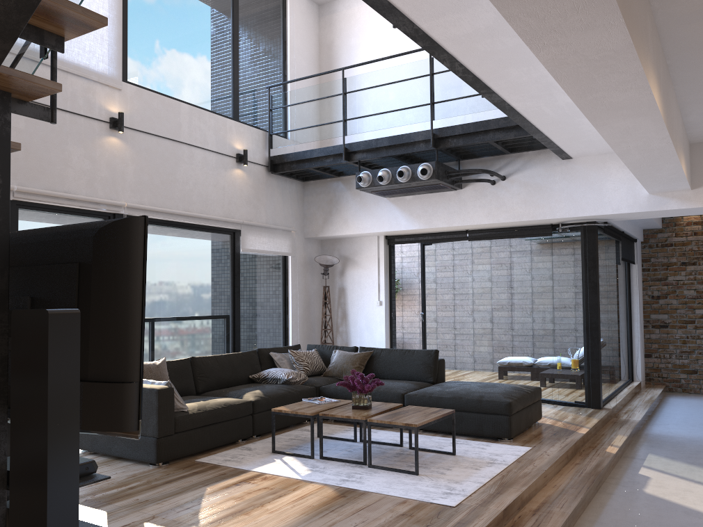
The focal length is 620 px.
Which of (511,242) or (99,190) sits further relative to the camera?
(511,242)

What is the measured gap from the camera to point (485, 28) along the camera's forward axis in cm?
334

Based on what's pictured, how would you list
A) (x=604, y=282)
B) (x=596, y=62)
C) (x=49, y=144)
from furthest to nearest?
1. (x=604, y=282)
2. (x=49, y=144)
3. (x=596, y=62)

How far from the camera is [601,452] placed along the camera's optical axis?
17.1 ft

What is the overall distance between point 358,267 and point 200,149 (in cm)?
264

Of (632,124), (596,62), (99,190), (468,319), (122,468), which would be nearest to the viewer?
(596,62)

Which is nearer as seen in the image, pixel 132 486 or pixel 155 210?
pixel 132 486

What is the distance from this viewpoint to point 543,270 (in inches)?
286

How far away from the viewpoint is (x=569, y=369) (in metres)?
6.97

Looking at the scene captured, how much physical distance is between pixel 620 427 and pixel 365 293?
344cm

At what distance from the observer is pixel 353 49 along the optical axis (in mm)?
8410

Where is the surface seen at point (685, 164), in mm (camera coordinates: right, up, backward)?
(2834, 840, -5245)

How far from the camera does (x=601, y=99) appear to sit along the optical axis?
3152mm

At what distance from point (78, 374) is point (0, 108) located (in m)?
1.38

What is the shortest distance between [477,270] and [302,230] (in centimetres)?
235

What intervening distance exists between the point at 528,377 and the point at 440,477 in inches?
140

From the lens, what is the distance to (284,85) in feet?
26.5

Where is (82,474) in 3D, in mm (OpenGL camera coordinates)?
(-1029, -808, -2346)

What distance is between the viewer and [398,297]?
37.6ft

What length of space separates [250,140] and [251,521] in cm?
496

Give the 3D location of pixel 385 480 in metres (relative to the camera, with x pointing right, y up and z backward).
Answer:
(0.23, -1.45, -4.10)

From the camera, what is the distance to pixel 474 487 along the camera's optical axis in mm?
3926

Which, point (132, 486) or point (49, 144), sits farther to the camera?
point (49, 144)
